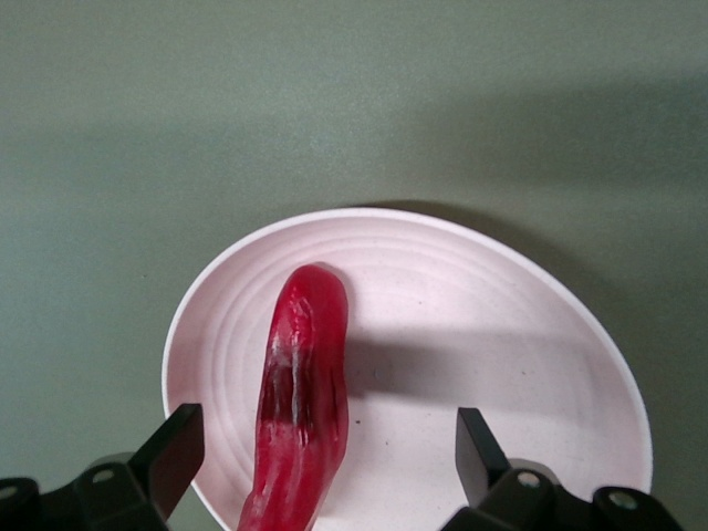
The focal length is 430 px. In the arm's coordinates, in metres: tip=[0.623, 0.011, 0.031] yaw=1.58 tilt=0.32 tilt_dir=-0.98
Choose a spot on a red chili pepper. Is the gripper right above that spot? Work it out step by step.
Red chili pepper: pixel (303, 414)
Spot straight below the gripper: (334, 425)
Offset right in the image ~ -0.010 m
Offset up in the image ~ 0.008 m
Image right, in the arm's axes = (cos(yaw), sin(yaw)) = (cos(1.58), sin(1.58)) = (-0.009, 1.000)
Image up, in the arm's axes = (-sin(yaw), cos(yaw)) = (-1.000, -0.009)
Move = offset right * image right + offset up * image up = -0.010 * (-0.009, 1.000) + 0.008 * (-1.000, -0.009) = (-0.008, -0.010) m
New position = tip + move = (0.623, 0.011) + (-0.008, -0.010) = (0.615, 0.001) m
Distance to move = sqrt((-0.008)**2 + (-0.010)**2) = 0.013 m
Lined up (within 0.02 m)? 0.013 < 0.02, so yes
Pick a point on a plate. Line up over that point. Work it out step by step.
Plate: pixel (460, 323)
Spot straight below the gripper: (334, 425)
Offset right in the image ~ 0.045 m
Offset up in the image ~ 0.037 m
Image right, in the arm's axes = (cos(yaw), sin(yaw)) = (cos(1.58), sin(1.58)) = (-0.009, 1.000)
Image up, in the arm's axes = (-sin(yaw), cos(yaw)) = (-1.000, -0.009)
Move = offset right * image right + offset up * image up = 0.045 * (-0.009, 1.000) + 0.037 * (-1.000, -0.009) = (-0.037, 0.045) m
New position = tip + move = (0.623, 0.011) + (-0.037, 0.045) = (0.586, 0.056) m
Distance to move = sqrt((-0.037)**2 + 0.045**2) = 0.058 m
Lined up already (within 0.02 m)? 0.058 >= 0.02, so no
